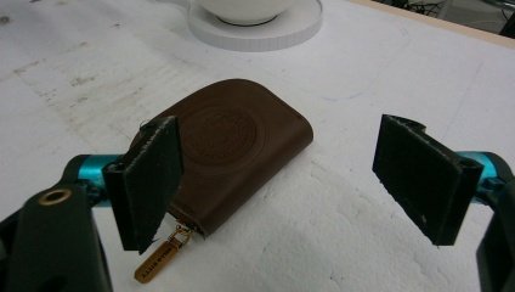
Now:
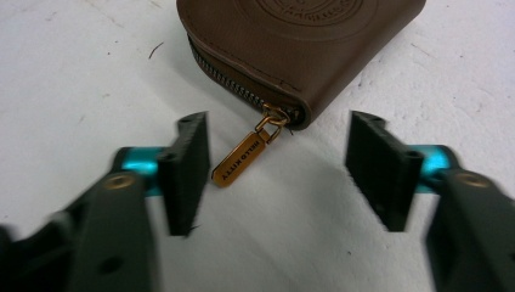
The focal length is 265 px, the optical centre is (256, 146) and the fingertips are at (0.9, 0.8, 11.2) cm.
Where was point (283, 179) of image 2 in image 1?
[190, 276]
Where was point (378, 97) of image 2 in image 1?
[276, 207]
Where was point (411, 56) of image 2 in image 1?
[309, 171]
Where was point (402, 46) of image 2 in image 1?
[304, 163]
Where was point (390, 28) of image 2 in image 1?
[284, 155]
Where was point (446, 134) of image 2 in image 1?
[326, 237]
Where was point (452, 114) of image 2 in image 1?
[335, 220]
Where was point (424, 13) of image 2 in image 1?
[326, 136]
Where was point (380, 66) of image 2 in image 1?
[284, 180]
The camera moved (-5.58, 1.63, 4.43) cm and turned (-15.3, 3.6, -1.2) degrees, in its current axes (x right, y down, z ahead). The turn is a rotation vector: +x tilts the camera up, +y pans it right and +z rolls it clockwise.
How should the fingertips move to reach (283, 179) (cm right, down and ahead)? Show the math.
Same point in image 1: (190, 276)
Lens distortion: small
With the camera's turn undone = (190, 276) rotated by (15.3, -3.6, 1.2) degrees = (177, 197)
Disparity in x = 177 − 283 = -106 px
Pixels from centre = 177 − 256 = -79 px
Depth = (focal length × move right − pixels from centre × move ahead) / disparity = (265 × (-5.58) − (-79) × 4.43) / (-106) = (-1478.7 − (-349.97)) / (-106) = -1128.73 / (-106) = 10.6 cm
Right of the camera = (x − centre x) × depth / focal length = (283 − 256) × 10.6 / 265 = 1.1 cm
Down from the camera = (y − centre y) × depth / focal length = (179 − 146) × 10.6 / 265 = 1.3 cm
Offset = (right, down, depth) − fingertips = (1.1, 1.3, 10.6) − (0.9, 0.8, 11.2) = (0.2, 0.5, -0.6) cm
Between the fingers? yes
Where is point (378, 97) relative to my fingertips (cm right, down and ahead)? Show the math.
Same point in image 1: (276, 207)
Lens distortion: small
With the camera's turn undone = (276, 207) rotated by (15.3, -3.6, 1.2) degrees = (258, 135)
Disparity in x = 258 − 378 = -120 px
Pixels from centre = 258 − 256 = 2 px
Depth = (focal length × move right − pixels from centre × move ahead) / disparity = (265 × (-5.58) − 2 × 4.43) / (-120) = (-1478.7 − 8.86) / (-120) = -1487.56 / (-120) = 12.4 cm
Right of the camera = (x − centre x) × depth / focal length = (378 − 256) × 12.4 / 265 = 5.7 cm
Down from the camera = (y − centre y) × depth / focal length = (97 − 146) × 12.4 / 265 = -2.3 cm
Offset = (right, down, depth) − fingertips = (5.7, -2.3, 12.4) − (0.9, 0.8, 11.2) = (4.8, -3.1, 1.2) cm
Between the fingers? no
